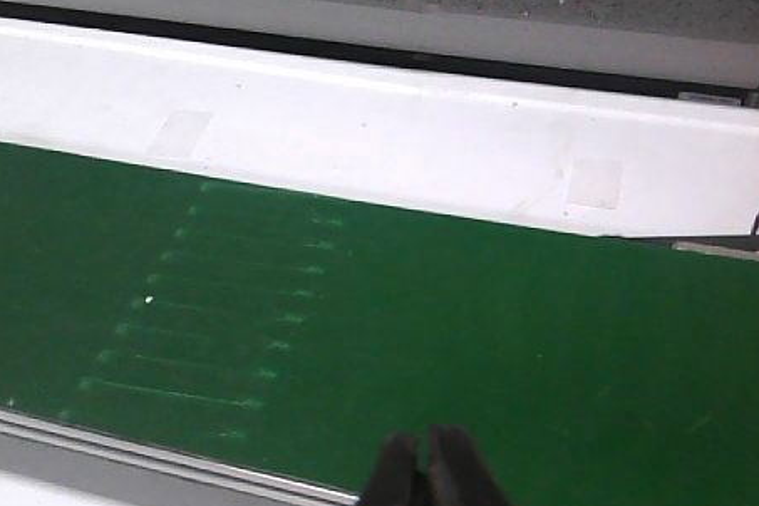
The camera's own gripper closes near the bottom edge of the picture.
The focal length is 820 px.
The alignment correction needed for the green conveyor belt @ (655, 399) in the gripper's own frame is 0.089 m to the right and 0.091 m down.
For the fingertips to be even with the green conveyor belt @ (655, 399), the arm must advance 0.190 m.
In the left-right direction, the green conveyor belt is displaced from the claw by 0.089 m to the right.
